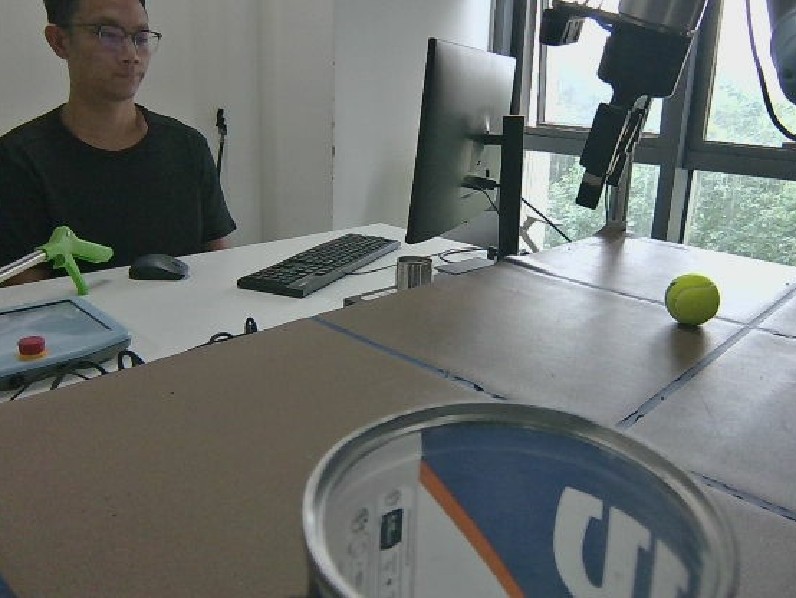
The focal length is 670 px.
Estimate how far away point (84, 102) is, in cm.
133.6
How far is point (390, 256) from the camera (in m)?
1.51
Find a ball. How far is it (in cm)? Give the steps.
Location: (694, 299)
Opposite edges: (692, 273), (692, 324)
Span in the image = 324 - 273 = 51 px
True span ≈ 6.3 cm
Depth = focal length × true span / span in the image = 670 × 6.3 / 51 = 82.8 cm
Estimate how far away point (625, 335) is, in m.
0.81
